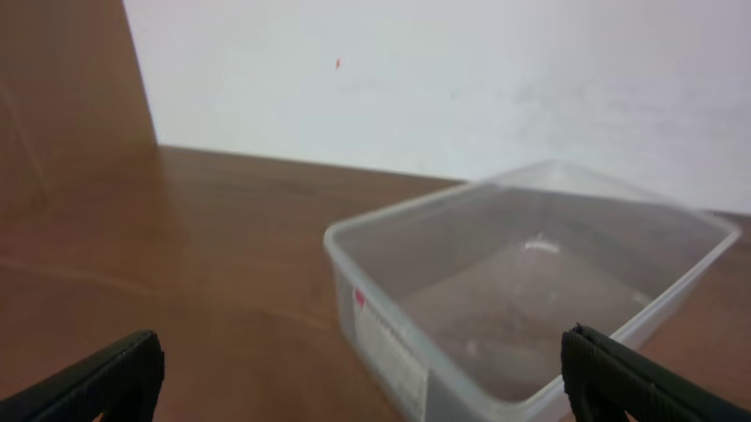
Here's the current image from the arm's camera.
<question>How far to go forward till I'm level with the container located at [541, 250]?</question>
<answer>322 millimetres</answer>
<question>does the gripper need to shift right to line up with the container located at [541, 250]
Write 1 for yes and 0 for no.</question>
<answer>1</answer>
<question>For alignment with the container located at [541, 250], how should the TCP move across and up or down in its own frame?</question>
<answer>197 millimetres right, then 172 millimetres down</answer>
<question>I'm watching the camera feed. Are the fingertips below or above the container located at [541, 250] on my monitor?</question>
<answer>below</answer>
